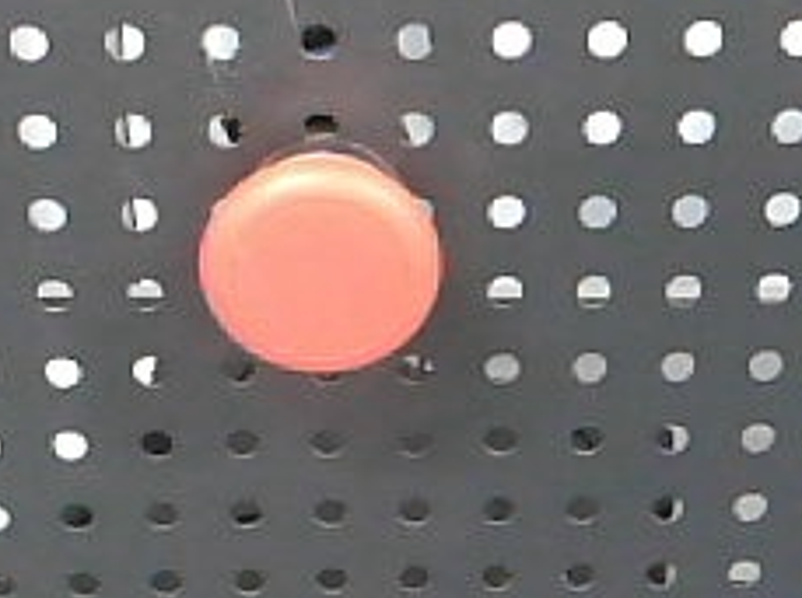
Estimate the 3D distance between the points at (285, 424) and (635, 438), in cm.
6.4
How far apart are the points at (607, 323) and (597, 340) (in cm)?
0.4
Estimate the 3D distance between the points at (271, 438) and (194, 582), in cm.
3.6
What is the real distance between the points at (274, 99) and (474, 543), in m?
0.097
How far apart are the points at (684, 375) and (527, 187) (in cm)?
4.8
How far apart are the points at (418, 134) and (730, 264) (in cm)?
5.9
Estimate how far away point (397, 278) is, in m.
0.275
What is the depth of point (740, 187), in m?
0.293
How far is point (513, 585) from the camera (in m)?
0.331
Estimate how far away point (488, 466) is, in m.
0.319
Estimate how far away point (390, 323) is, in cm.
27.9
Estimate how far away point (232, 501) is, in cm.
32.1
